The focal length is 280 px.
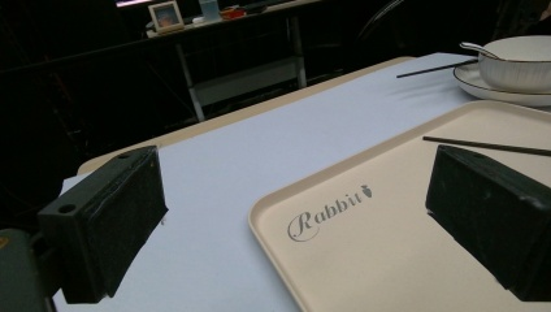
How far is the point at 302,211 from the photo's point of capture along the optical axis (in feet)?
0.925

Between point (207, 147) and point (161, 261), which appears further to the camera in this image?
point (207, 147)

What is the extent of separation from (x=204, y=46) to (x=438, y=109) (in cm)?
210.2

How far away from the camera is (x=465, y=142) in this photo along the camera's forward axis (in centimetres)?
33.5

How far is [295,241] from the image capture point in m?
0.252

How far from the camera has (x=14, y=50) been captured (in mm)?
1119

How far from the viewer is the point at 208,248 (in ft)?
0.857

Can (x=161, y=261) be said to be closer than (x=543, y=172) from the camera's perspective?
Yes

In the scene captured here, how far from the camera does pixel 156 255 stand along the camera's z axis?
264 millimetres

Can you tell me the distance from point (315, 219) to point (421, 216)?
0.314 feet

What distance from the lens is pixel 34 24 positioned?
1.377 meters

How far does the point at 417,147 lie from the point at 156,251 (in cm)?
31.4

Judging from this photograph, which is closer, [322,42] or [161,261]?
[161,261]

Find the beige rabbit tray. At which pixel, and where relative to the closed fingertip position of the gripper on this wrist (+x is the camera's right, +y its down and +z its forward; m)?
(404,260), offset (0.091, 0.079, 0.107)

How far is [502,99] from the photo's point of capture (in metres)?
0.374

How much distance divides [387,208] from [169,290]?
0.206 meters

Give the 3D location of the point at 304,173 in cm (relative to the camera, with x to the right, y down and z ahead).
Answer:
(3.5, 2.1, 33.9)

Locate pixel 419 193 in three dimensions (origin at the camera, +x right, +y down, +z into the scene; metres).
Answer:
(0.142, 0.036, 0.278)
